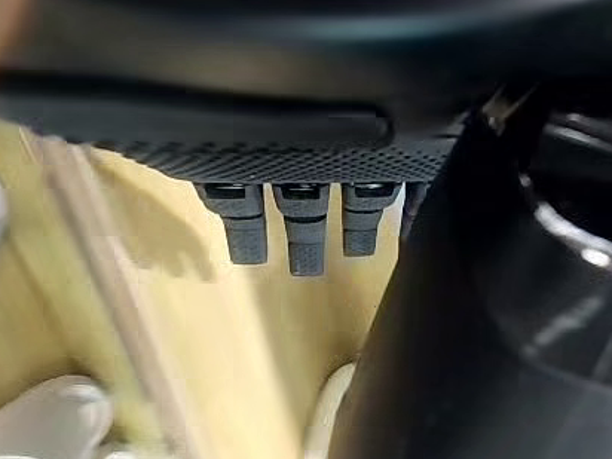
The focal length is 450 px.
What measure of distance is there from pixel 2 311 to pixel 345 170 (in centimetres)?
51.8

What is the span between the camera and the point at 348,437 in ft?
0.272

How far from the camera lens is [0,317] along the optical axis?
0.493 m

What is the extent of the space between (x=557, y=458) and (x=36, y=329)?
1.878 feet

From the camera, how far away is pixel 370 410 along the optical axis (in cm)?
7.7

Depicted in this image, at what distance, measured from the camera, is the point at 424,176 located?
3.54 inches

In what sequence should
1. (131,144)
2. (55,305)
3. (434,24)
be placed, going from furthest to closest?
(55,305) → (131,144) → (434,24)

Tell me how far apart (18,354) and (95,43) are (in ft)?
1.782

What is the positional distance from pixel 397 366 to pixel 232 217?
9.1 centimetres

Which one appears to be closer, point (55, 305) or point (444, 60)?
point (444, 60)

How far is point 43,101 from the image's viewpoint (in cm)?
6.5

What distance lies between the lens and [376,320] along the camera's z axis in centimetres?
7.8

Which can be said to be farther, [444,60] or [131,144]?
[131,144]

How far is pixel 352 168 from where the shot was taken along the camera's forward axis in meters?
0.094

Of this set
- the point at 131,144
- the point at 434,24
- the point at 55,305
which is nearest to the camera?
the point at 434,24

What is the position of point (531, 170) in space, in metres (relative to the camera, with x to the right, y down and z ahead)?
(0.028, -0.007, 0.053)

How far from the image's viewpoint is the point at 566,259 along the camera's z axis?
4.9cm

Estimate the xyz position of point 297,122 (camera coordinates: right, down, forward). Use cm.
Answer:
(-0.1, -1.6, 6.7)

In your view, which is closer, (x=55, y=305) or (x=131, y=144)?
(x=131, y=144)

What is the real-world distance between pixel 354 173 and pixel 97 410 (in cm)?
52.4

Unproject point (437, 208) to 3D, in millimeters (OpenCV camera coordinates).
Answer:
(19, -3, 65)

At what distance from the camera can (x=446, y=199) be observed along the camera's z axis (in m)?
0.063

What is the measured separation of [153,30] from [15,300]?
545 millimetres
